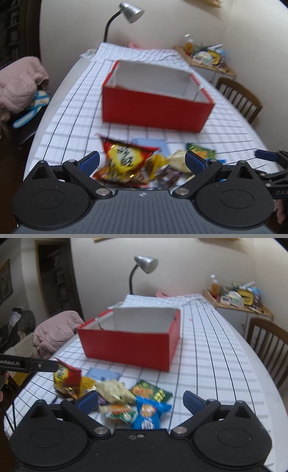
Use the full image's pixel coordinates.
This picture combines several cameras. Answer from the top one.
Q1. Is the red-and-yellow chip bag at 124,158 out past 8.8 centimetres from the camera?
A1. yes

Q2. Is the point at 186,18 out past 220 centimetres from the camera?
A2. no

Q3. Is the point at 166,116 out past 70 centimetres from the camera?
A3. no

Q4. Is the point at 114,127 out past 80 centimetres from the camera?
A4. no

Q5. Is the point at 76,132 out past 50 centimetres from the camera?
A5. no

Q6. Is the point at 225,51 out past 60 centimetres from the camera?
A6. yes

